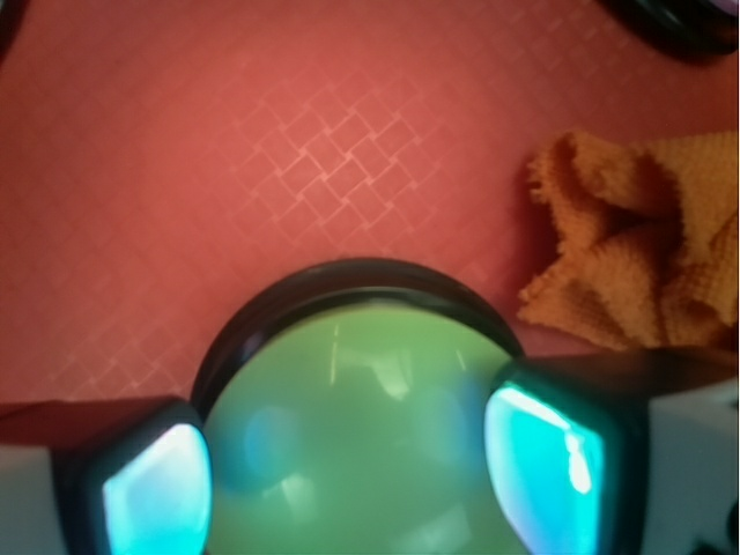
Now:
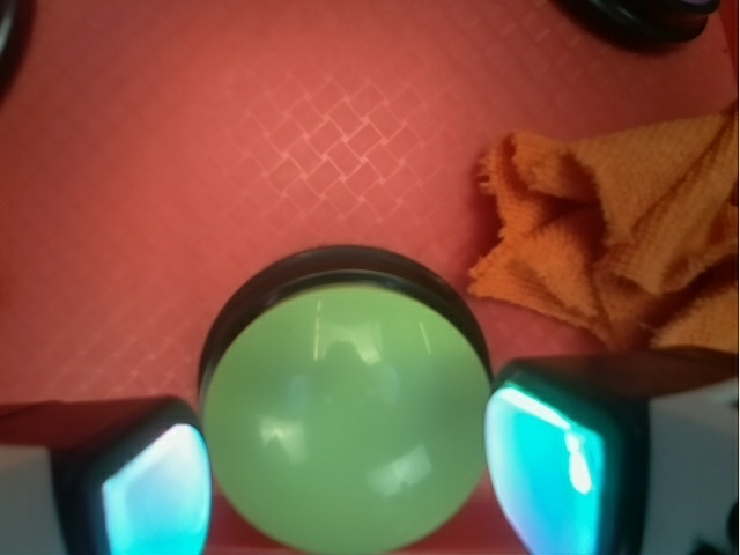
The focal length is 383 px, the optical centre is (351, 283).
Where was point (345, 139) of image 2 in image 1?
[372, 136]
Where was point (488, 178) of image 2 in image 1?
[540, 185]
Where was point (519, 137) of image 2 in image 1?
[579, 137]
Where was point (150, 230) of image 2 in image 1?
[140, 234]
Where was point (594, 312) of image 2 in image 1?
[656, 343]
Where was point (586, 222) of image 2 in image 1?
[651, 239]
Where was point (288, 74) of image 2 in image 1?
[310, 61]
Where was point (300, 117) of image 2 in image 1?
[321, 109]
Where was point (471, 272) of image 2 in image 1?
[522, 293]
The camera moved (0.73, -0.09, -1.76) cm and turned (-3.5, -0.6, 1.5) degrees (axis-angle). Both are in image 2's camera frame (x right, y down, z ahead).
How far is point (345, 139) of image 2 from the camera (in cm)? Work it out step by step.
Match in image 1: (372, 136)
Lens distortion: small
Corrected for the turn = (372, 136) rotated by (3.5, 0.6, -1.5) degrees = (372, 108)
Disparity in y = 108 - 139 = -31 px
Pixels from centre = 108 - 283 = -175 px
Depth = (focal length * move down - pixels from centre * move ahead) / disparity = (383 * (-0.09) - (-175) * (-1.76)) / (-31) = (-34.47 - 308) / (-31) = -342.47 / (-31) = 11.0 cm
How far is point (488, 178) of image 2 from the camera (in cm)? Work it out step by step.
Match in image 1: (540, 185)
Lens distortion: small
Corrected for the turn = (540, 185) rotated by (3.5, 0.6, -1.5) degrees = (546, 154)
Disparity in x = 546 - 488 = 58 px
Pixels from centre = 546 - 351 = 195 px
Depth = (focal length * move right - pixels from centre * move ahead) / disparity = (383 * 0.73 - 195 * (-1.76)) / 58 = (279.59 - (-343.2)) / 58 = 622.79 / 58 = 10.7 cm
